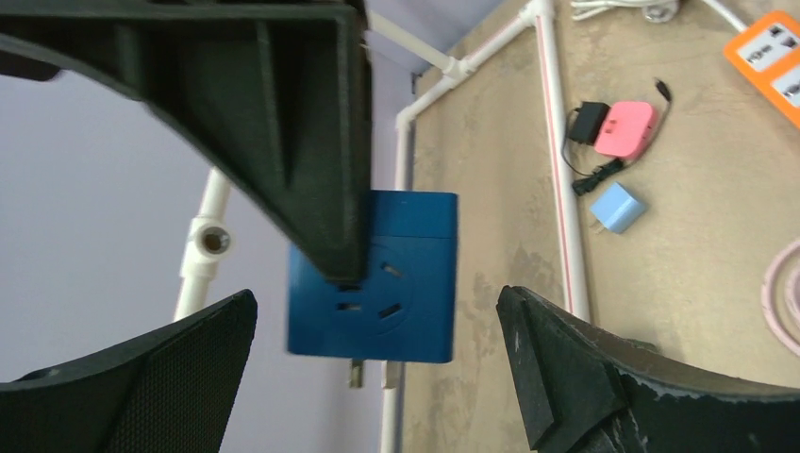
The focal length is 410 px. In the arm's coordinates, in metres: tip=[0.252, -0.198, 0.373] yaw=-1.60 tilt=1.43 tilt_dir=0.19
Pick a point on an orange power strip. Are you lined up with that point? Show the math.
Orange power strip: pixel (762, 51)
Spot straight below the gripper: (384, 296)
Offset right in the image ≈ 0.094 m
Offset up in the image ≈ 0.259 m
Image right, in the arm's axes = (cos(yaw), sin(yaw)) = (cos(-1.60), sin(-1.60)) = (-0.029, -1.000)
Image up, in the arm's axes = (-sin(yaw), cos(yaw)) = (1.000, -0.029)
Move = offset right * image right + offset up * image up = 0.094 * (-0.029, -1.000) + 0.259 * (1.000, -0.029) = (0.256, -0.102) m
Target = tip + move = (0.252, -0.198) + (0.256, -0.102) = (0.508, -0.300) m
Distance to move = sqrt(0.256^2 + (-0.102)^2) = 0.276 m
Lined up (within 0.02 m)? 0.276 >= 0.02, so no
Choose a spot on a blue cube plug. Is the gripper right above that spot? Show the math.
Blue cube plug: pixel (384, 318)
Spot straight below the gripper: (384, 296)
Offset right in the image ≈ 0.009 m
Offset up in the image ≈ -0.011 m
Image right, in the arm's axes = (cos(yaw), sin(yaw)) = (cos(-1.60), sin(-1.60)) = (-0.029, -1.000)
Image up, in the arm's axes = (-sin(yaw), cos(yaw)) = (1.000, -0.029)
Move = offset right * image right + offset up * image up = 0.009 * (-0.029, -1.000) + (-0.011) * (1.000, -0.029) = (-0.011, -0.009) m
Target = tip + move = (0.252, -0.198) + (-0.011, -0.009) = (0.241, -0.207) m
Distance to move = sqrt((-0.011)^2 + (-0.009)^2) = 0.014 m
Lined up (within 0.02 m)? 0.014 < 0.02, so yes
